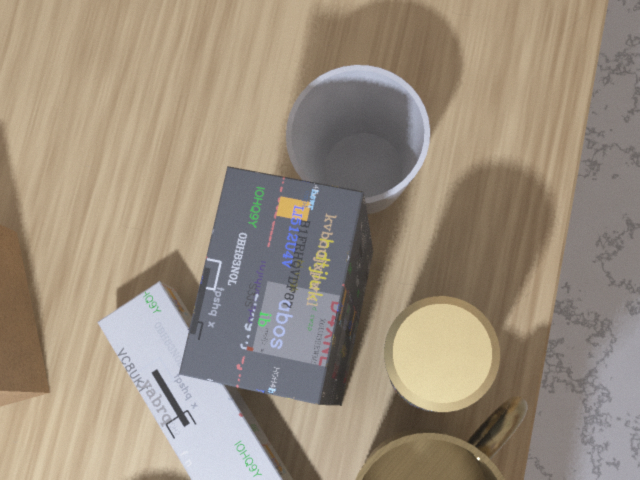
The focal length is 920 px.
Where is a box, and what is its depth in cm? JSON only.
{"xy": [281, 288], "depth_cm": 40.2}
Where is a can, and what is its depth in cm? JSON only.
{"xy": [441, 354], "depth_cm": 41.7}
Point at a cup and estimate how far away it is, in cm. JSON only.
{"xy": [359, 133], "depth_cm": 57.4}
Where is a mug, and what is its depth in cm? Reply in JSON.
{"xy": [445, 454], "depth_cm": 53.5}
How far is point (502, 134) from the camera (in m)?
0.571
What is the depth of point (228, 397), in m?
0.518
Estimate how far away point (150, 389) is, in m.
0.522
